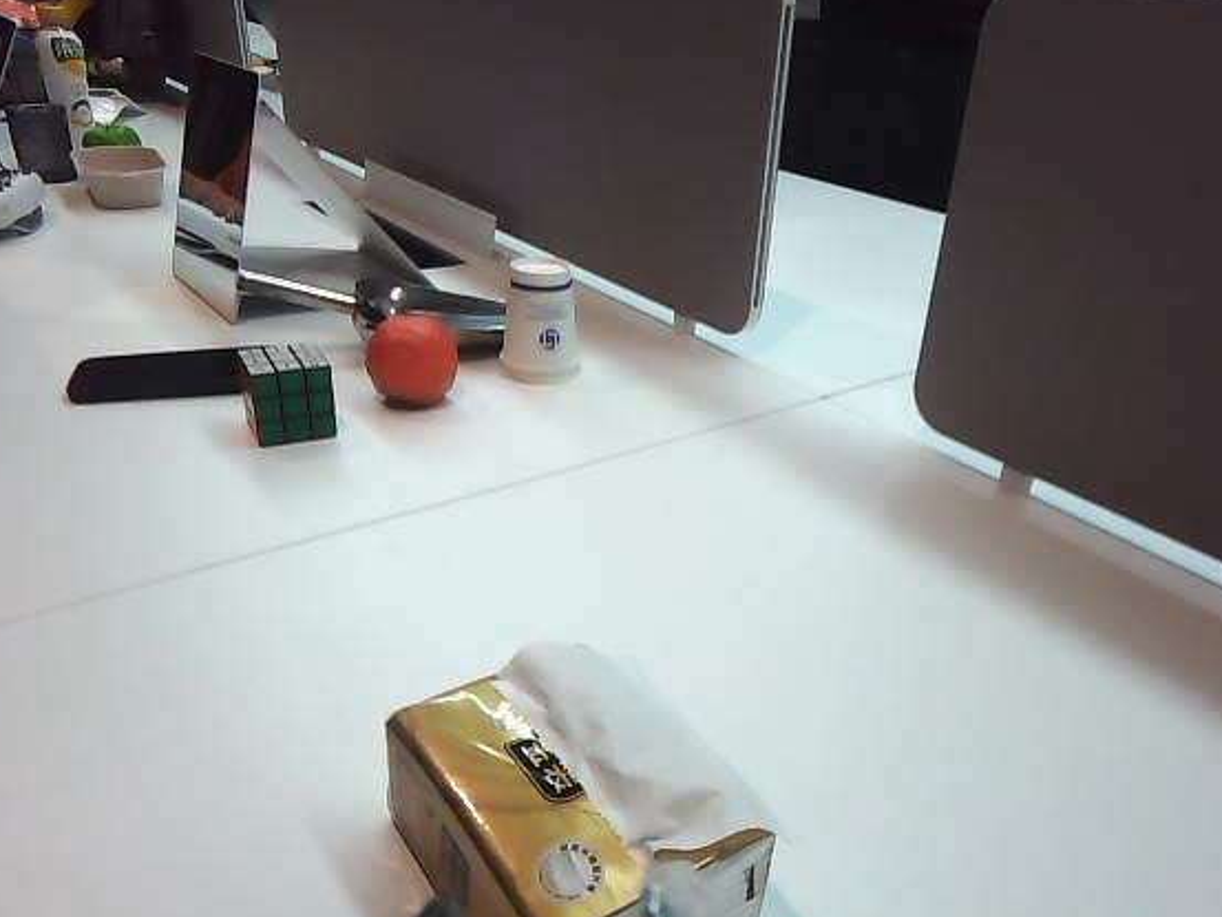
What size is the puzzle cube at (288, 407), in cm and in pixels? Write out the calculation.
True size: about 7.2 cm
Opposite edges: (282, 346), (292, 440)
Size in pixels = sqrt((292 - 282)^2 + (440 - 346)^2) = 95 px
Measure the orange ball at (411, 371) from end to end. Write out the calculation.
True size: about 7.2 cm
Opposite edges: (411, 314), (411, 405)
Size in pixels = 405 - 314 = 91 px
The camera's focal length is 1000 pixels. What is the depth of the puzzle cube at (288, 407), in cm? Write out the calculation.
Distance = focal length * true size / size in pixels = 1000 * 7.2 / 95 = 75.8 cm
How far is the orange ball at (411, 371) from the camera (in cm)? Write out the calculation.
Distance = focal length * true size / size in pixels = 1000 * 7.2 / 91 = 79.1 cm
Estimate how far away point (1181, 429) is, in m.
0.639
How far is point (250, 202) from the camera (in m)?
1.123
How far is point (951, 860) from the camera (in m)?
0.444
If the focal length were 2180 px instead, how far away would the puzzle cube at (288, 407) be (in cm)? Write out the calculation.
Distance = focal length * true size / size in pixels = 2180 * 7.2 / 95 = 165.2 cm
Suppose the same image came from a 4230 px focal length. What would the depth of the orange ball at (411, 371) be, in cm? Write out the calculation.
Distance = focal length * true size / size in pixels = 4230 * 7.2 / 91 = 334.7 cm
